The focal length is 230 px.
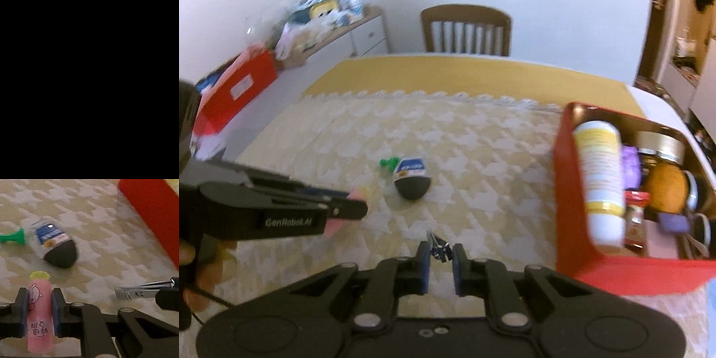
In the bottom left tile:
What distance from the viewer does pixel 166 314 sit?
23.0 cm

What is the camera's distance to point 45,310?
0.139 meters

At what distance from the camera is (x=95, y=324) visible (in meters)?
0.090

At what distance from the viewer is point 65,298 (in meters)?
0.197

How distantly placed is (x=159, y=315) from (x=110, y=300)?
5.9cm

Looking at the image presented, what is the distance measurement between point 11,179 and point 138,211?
0.176 metres

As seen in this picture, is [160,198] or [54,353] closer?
[54,353]

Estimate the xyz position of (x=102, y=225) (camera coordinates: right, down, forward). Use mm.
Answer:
(16, -50, 266)

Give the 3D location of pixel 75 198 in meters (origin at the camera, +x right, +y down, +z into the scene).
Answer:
(-0.016, -0.086, 0.275)

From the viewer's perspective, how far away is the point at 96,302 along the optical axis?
20.6 cm

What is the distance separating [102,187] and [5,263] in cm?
19.0

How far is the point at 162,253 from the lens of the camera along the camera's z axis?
281mm

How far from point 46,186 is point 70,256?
4.52 inches

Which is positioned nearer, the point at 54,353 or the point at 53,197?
the point at 54,353

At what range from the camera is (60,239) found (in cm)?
20.6

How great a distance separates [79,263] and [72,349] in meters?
0.085

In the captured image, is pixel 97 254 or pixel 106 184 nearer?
pixel 97 254

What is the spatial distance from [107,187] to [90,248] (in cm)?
12.6

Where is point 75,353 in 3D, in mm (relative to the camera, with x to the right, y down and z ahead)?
(-9, 67, 173)

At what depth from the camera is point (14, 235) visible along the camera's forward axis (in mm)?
200

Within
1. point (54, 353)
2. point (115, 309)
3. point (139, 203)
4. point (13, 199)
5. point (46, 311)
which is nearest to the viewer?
point (46, 311)

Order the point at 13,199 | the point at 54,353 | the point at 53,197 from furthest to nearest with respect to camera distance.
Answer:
1. the point at 53,197
2. the point at 13,199
3. the point at 54,353

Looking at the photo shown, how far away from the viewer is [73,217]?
0.839ft
